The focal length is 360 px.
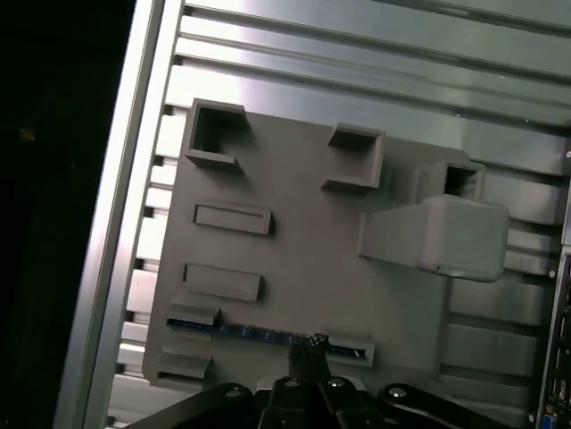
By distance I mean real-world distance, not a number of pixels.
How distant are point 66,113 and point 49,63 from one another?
6.47 inches

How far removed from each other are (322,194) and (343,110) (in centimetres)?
6.9

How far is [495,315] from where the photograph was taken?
0.270 metres

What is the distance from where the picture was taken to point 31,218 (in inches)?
40.74

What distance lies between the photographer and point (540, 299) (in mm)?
271

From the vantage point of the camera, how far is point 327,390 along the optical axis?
0.115 m

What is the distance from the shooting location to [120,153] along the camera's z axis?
0.874ft

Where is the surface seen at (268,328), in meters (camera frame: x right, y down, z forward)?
(-0.012, 0.080, 0.259)

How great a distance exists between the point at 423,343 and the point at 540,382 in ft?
0.305

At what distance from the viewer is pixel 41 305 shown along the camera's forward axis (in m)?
1.024

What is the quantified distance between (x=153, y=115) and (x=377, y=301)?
21.9cm

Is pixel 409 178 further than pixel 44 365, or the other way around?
pixel 44 365

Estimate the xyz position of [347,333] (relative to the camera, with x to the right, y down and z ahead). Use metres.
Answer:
(0.046, 0.083, 0.257)

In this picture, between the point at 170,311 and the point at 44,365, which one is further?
the point at 44,365

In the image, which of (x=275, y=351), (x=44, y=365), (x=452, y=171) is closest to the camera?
(x=452, y=171)

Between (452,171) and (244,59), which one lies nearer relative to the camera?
(452,171)

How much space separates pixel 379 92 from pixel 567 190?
164 millimetres

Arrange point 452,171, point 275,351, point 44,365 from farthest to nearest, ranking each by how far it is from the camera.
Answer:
point 44,365
point 275,351
point 452,171

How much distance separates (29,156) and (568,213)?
126.0 cm

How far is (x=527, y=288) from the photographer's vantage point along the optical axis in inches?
10.69

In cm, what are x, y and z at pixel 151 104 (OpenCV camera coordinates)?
(-10.2, -8.8, 26.9)

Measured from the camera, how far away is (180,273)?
9.74 inches

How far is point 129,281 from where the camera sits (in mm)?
265
